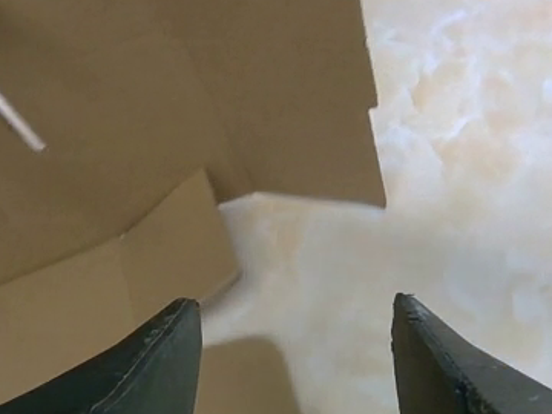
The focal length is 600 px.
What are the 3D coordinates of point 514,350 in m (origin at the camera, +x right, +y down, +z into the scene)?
(0.085, 0.051, 0.208)

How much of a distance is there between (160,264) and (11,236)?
0.061 metres

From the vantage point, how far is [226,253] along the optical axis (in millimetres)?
236

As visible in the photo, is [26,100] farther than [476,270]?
No

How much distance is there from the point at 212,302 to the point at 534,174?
141 mm

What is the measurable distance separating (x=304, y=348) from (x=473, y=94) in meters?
0.136

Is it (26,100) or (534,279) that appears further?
(534,279)

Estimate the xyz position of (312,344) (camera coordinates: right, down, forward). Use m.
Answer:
(0.014, 0.052, 0.226)

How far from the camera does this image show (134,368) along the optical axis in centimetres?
9.6

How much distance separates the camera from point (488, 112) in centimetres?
26.1

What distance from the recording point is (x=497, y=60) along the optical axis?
0.899ft

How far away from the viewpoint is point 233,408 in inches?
8.65

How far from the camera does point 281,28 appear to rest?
17.8 centimetres

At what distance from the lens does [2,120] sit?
0.652ft

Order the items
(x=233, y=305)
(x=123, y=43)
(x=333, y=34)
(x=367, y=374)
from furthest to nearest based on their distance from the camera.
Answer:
(x=233, y=305) > (x=367, y=374) > (x=123, y=43) > (x=333, y=34)

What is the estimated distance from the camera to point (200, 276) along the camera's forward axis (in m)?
0.238

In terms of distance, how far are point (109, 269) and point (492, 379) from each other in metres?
0.203

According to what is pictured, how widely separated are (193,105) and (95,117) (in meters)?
0.035

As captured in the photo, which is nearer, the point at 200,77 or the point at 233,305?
the point at 200,77

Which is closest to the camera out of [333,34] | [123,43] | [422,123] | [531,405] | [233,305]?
[531,405]

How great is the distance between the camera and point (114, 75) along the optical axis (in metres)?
0.203

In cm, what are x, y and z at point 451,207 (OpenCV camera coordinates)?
(7.1, 0.0, 24.2)

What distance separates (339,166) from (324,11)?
74 mm
